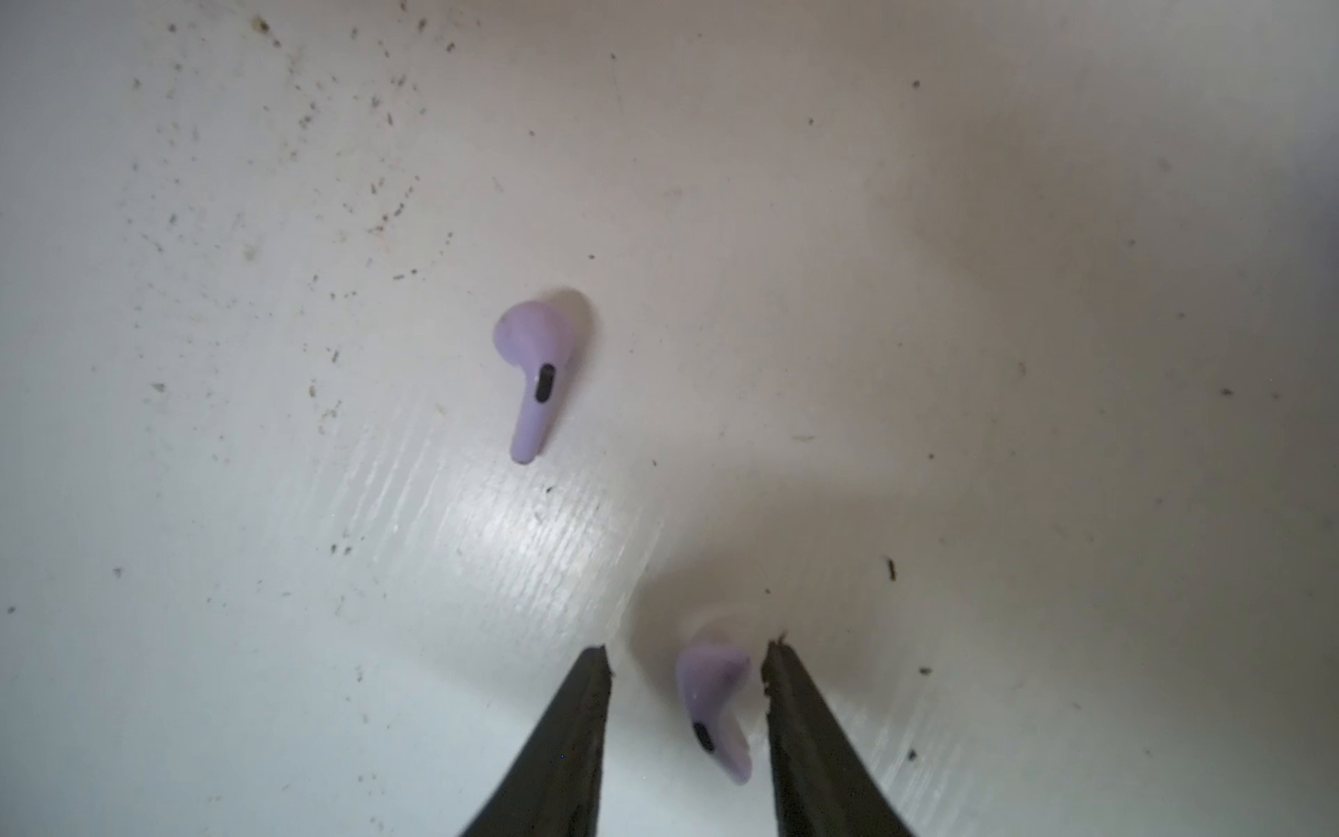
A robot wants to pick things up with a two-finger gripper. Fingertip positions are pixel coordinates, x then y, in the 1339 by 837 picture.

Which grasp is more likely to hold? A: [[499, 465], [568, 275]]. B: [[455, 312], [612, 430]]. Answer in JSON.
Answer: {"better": "B", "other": "slips"}

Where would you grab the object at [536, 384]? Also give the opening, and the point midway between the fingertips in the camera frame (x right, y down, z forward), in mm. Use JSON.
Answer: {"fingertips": [[405, 382], [688, 341]], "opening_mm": 63, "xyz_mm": [-30, -9, 101]}

